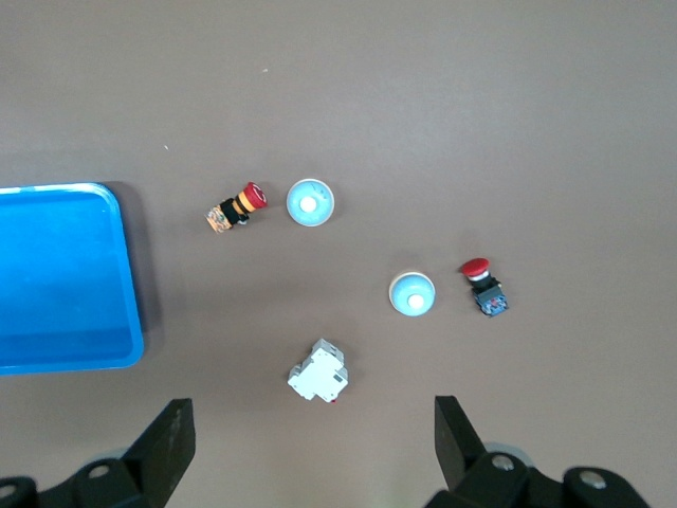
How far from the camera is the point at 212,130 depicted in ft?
1.771

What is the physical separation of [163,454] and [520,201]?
1.785ft

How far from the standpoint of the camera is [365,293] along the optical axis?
1.930ft

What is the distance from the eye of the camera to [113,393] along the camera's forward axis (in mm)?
626

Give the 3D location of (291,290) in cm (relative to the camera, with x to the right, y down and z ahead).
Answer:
(-7.1, 5.0, 58.8)

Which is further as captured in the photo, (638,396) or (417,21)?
(638,396)

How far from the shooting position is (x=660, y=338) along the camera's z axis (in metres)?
0.599

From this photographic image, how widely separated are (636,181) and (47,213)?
2.659 feet

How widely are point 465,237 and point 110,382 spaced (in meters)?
0.573

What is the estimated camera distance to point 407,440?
64.1cm

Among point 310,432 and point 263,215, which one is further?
point 310,432

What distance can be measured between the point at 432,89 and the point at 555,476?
62.7 cm

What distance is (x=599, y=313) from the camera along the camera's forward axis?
1.941 feet

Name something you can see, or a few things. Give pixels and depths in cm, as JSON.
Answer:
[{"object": "bells", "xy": [311, 202], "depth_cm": 52.5}, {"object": "white circuit breaker", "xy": [317, 376], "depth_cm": 57.9}]

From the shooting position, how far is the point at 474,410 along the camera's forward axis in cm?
62.8

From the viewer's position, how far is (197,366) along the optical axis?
0.615m

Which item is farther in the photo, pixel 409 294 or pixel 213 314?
pixel 213 314

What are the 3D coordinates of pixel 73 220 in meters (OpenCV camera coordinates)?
(-0.373, -0.049, 0.566)
